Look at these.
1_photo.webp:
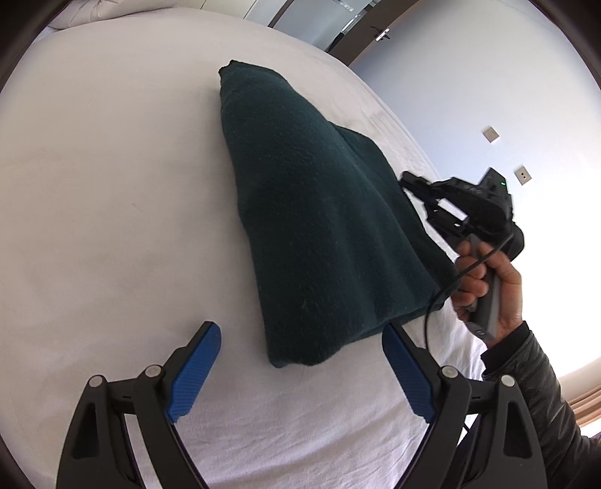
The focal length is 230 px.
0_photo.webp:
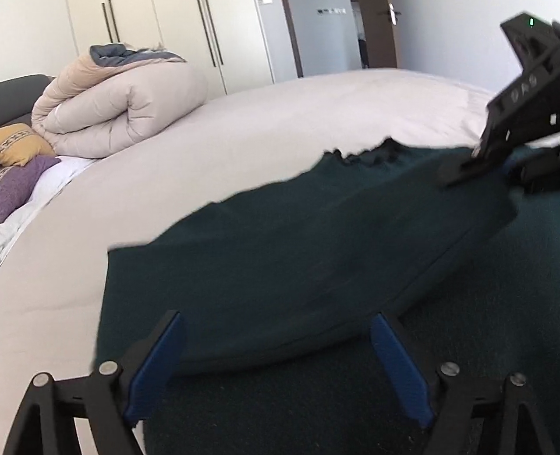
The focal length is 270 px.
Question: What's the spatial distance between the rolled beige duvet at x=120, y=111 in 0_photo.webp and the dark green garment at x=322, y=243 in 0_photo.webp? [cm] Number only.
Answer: 92.7

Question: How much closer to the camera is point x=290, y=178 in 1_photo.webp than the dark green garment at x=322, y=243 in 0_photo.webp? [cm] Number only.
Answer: 6.5

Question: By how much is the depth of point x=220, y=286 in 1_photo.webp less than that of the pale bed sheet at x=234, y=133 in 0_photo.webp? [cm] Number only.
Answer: 43.7

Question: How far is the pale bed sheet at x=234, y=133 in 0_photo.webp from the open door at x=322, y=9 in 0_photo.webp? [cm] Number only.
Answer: 338.6

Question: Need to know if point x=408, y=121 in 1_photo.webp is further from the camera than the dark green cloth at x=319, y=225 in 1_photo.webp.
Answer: yes

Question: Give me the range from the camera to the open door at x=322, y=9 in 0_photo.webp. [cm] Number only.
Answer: 262.1

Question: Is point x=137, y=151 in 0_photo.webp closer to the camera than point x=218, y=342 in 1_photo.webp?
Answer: no

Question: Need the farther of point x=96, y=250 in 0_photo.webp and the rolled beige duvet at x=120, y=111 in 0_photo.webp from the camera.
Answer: rolled beige duvet at x=120, y=111 in 0_photo.webp

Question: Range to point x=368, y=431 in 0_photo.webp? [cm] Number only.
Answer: 9.4

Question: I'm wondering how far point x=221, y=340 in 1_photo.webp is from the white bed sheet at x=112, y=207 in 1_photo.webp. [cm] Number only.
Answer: 10.5

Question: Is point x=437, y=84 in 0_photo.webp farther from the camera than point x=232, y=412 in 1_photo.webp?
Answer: yes

